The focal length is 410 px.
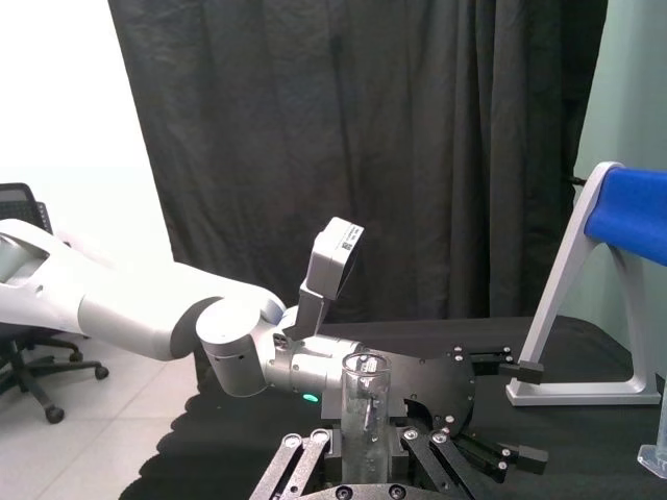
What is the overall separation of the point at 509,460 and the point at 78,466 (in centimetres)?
162.1

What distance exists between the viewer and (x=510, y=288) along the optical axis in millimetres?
823

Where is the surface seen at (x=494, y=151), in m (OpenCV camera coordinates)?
(0.305, -0.205, 0.795)

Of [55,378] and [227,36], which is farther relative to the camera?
[55,378]

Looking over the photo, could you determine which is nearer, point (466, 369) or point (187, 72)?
point (466, 369)

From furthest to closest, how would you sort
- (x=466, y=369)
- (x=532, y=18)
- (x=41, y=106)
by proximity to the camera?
(x=41, y=106)
(x=532, y=18)
(x=466, y=369)

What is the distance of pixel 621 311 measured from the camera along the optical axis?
3.438 feet

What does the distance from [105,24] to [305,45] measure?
119.3cm

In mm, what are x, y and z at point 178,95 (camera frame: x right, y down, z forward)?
(-491, -499, 1261)

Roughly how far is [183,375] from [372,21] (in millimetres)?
1672

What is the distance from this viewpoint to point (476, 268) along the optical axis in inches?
37.29

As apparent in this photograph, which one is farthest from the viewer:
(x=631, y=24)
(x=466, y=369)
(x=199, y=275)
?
(x=631, y=24)

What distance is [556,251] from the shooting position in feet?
2.624

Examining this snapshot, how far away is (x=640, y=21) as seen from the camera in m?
0.909

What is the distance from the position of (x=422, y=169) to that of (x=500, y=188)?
298 mm

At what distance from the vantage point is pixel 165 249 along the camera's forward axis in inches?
79.55

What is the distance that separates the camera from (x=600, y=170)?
41.1cm

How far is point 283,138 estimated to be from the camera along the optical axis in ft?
3.940

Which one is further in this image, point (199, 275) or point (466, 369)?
point (199, 275)

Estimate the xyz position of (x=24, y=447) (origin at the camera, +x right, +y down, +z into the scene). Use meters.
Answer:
(-1.167, 0.712, 1.518)

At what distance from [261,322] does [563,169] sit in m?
0.851

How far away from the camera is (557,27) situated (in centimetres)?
73.9

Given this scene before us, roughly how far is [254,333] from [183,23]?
118.4 centimetres
